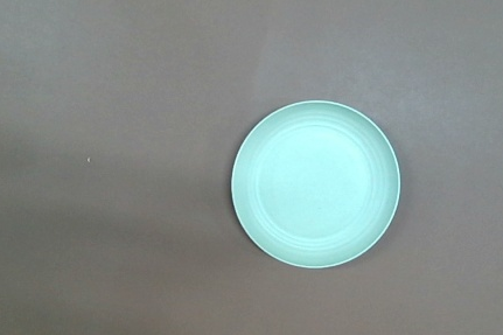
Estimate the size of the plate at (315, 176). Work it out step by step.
True span ≈ 22.5 cm
Edges: (231, 184), (399, 184)
Span in pixels = 399 - 231 = 168 px
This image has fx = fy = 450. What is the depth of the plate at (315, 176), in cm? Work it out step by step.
Depth = focal length * true span / span in pixels = 450 * 22.5 / 168 = 60.3 cm
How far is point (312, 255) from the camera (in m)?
0.624
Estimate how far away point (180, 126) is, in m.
0.616
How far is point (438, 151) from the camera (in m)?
0.611
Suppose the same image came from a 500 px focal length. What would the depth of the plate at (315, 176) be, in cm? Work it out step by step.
Depth = focal length * true span / span in pixels = 500 * 22.5 / 168 = 67.0 cm
